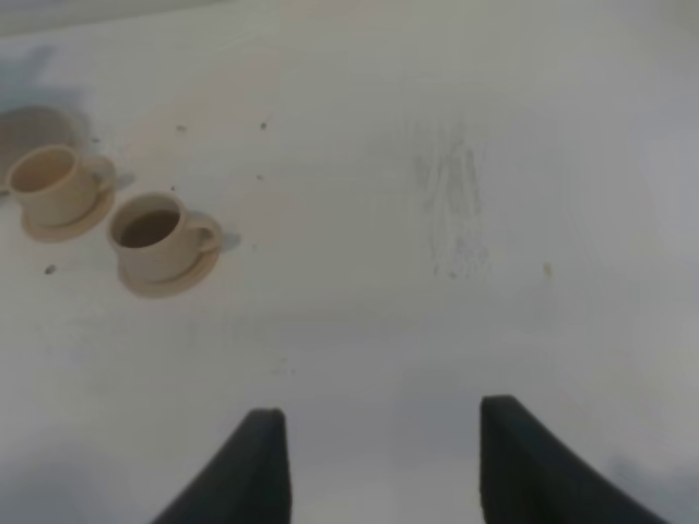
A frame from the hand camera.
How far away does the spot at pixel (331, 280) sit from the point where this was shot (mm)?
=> 441 mm.
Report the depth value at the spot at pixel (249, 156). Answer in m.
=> 0.532 m.
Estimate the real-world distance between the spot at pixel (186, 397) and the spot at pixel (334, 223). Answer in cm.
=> 16.0 cm.
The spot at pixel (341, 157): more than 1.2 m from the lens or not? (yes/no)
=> No.
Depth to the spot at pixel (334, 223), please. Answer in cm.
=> 47.4 cm.
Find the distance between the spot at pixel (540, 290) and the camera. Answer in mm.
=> 413 mm.
